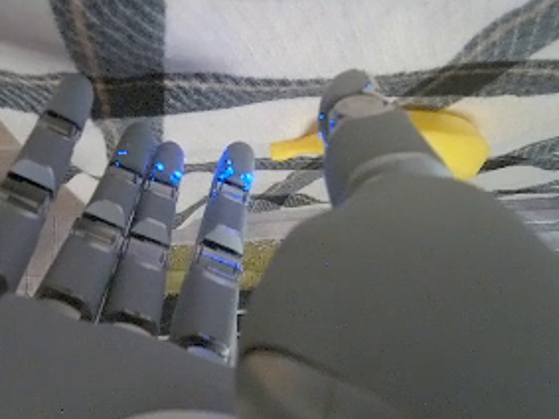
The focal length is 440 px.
Prompt: Tell me how far into the scene the spot at <277, 135> sits, measured from the camera.
Response: 307 mm

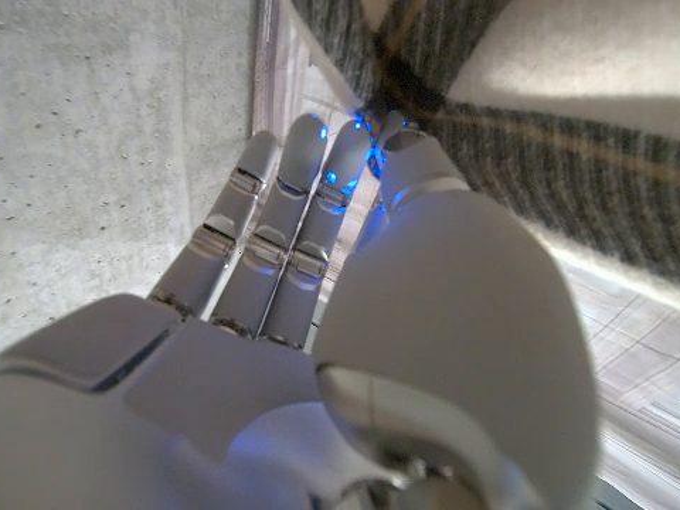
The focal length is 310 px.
Prompt: Tell me how far into the scene the spot at <92, 272> sits, measured from the camera.
Response: 599 mm

